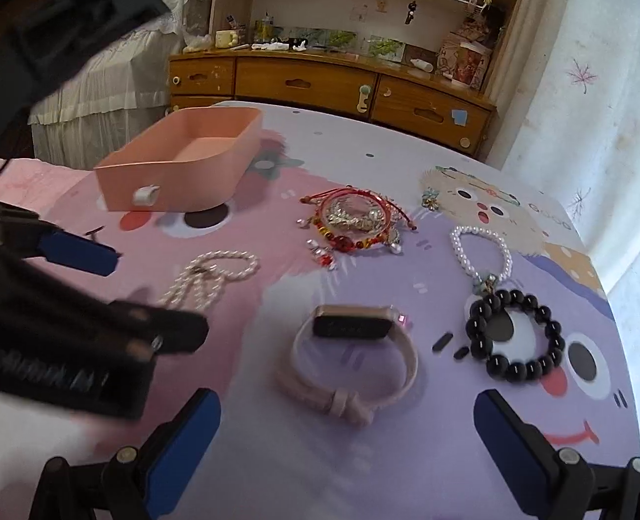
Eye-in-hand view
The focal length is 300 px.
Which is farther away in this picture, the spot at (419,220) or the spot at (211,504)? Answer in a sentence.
When the spot at (419,220) and the spot at (211,504) are compared by camera distance, the farther is the spot at (419,220).
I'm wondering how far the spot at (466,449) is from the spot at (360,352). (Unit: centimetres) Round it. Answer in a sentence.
In the real scene, the spot at (360,352) and the spot at (466,449) are separated by 8 cm, point to point.
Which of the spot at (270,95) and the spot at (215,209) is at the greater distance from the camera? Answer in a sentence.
For the spot at (270,95) versus the spot at (215,209), the deeper object is the spot at (270,95).
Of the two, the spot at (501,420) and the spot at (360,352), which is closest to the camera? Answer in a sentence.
Of the spot at (501,420) and the spot at (360,352), nearest the camera position is the spot at (501,420).
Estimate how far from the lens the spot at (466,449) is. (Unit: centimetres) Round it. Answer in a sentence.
The distance from the camera to the spot at (466,449) is 13 cm.
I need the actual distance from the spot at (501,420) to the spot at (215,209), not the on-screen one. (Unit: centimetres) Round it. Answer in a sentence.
Going straight from the spot at (501,420) to the spot at (215,209) covers 25 cm.
